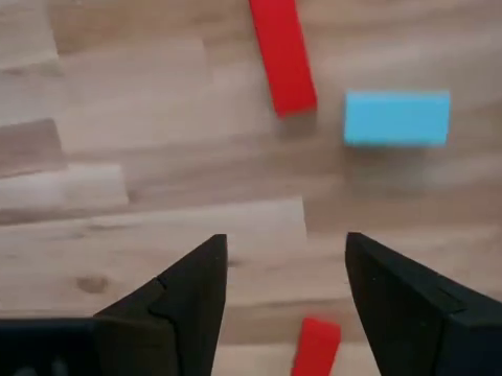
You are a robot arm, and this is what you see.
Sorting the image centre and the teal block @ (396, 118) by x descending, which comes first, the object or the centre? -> the object
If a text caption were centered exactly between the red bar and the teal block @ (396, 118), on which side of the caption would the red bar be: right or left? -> left
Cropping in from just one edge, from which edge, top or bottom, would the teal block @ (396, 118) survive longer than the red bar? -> top
